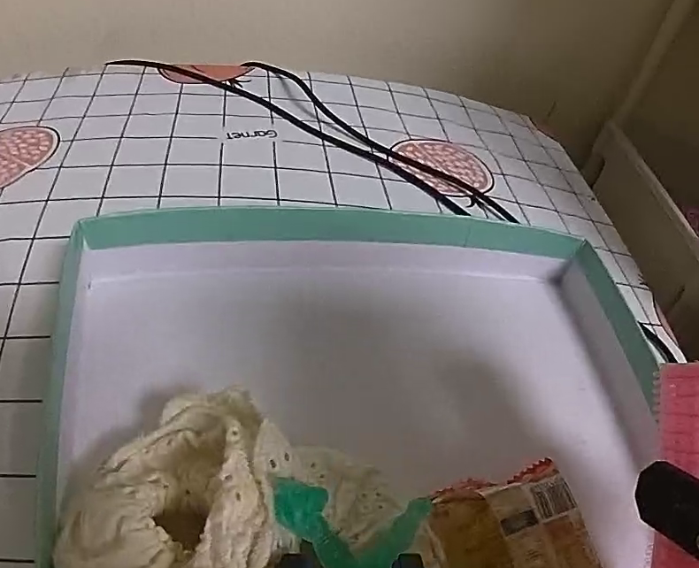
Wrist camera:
- pixel (651, 120) depth value (inches): 17.8
- the pink hair roller clip located at (695, 426) to pixel (651, 120) straight line (inches): 16.7
- depth reading for the pink hair roller clip located at (695, 426) (inches): 5.2
- pixel (211, 185) depth beyond pixel (51, 441) (inches): 5.3
- distance camera to pixel (209, 353) (inches): 7.6
- line length pixel (211, 185) to pixel (579, 566) (inches): 9.2
- pixel (42, 211) depth (from camera) (inches): 9.3
